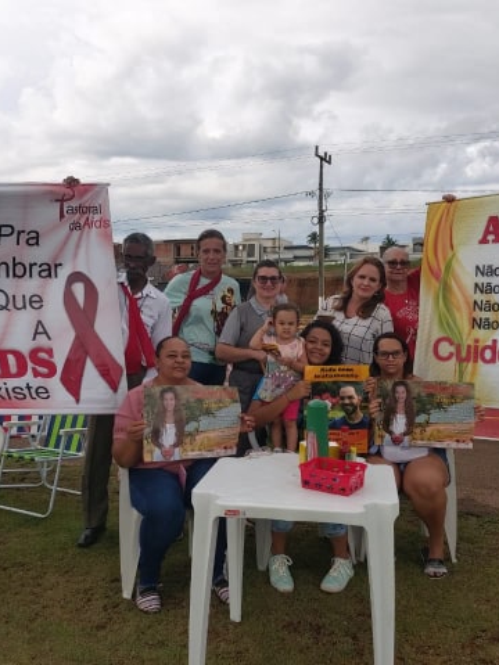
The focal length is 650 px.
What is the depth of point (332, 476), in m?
2.840
